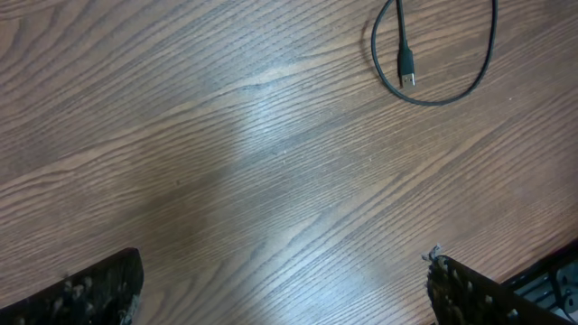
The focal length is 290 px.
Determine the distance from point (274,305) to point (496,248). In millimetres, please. 298 millimeters
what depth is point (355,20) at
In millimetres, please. 309 millimeters
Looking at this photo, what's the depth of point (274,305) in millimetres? 331 millimeters
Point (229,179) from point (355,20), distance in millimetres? 213 millimeters
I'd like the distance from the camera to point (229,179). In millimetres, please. 304 millimeters
